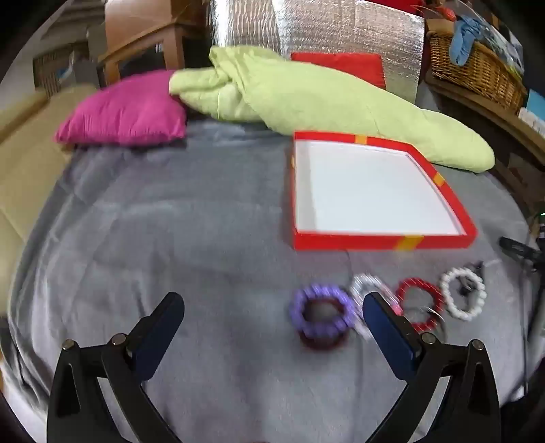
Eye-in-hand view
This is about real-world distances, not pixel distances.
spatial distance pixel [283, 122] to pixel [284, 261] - 11.6 inches
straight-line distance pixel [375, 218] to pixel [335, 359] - 7.0 inches
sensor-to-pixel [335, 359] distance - 5.8 inches
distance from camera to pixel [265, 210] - 10.6 inches
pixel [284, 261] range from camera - 8.5 inches
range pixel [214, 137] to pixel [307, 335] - 18.0 inches
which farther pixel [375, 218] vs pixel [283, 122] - Pixel [283, 122]
